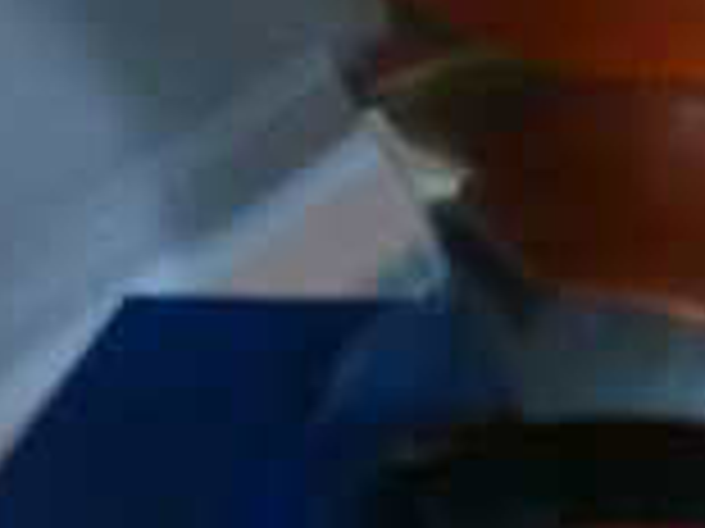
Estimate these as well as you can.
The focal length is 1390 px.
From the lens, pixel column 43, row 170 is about 128 mm away.
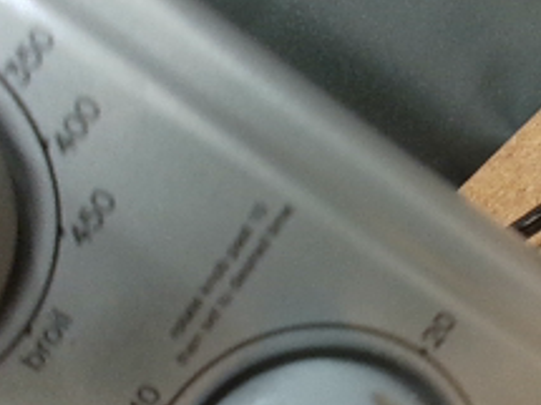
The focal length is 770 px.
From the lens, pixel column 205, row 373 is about 89 mm away.
